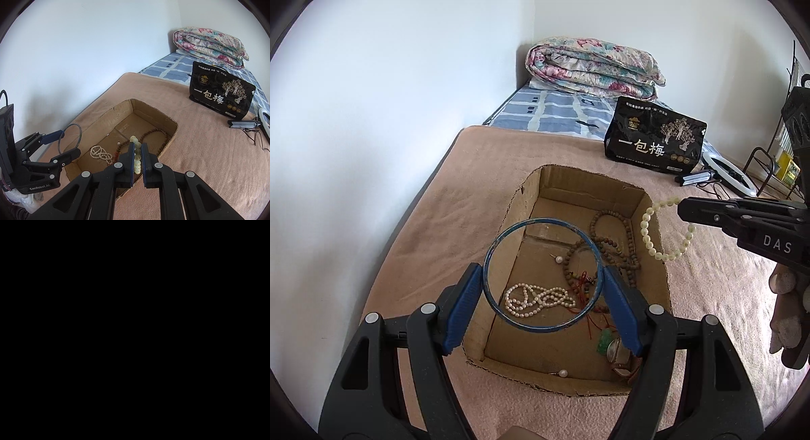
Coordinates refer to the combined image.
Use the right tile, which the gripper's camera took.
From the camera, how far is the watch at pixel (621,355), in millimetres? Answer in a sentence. The estimated depth of the watch at pixel (621,355) from the camera is 161 millimetres.
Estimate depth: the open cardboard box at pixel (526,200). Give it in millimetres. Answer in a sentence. Relative to the camera, the open cardboard box at pixel (526,200) sits at a depth of 278 millimetres.
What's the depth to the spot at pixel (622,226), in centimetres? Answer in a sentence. The distance from the camera to the spot at pixel (622,226) is 29.9 centimetres.
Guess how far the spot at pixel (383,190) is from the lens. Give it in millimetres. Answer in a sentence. Relative to the camera, the spot at pixel (383,190) sits at a depth of 240 millimetres.
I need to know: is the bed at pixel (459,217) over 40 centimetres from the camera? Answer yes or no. No.
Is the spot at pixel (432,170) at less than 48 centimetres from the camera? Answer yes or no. Yes.
